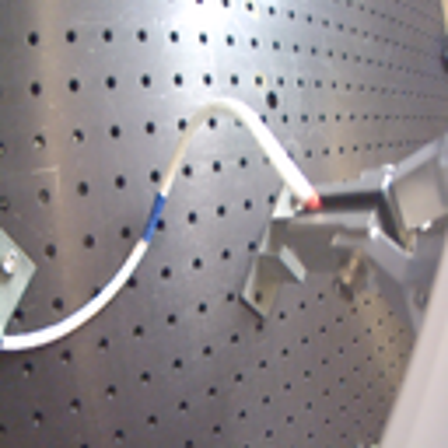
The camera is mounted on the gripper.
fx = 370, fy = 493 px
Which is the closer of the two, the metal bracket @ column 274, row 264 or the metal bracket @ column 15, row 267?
The metal bracket @ column 15, row 267.
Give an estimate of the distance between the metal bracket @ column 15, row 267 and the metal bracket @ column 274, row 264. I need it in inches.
7.1 inches.
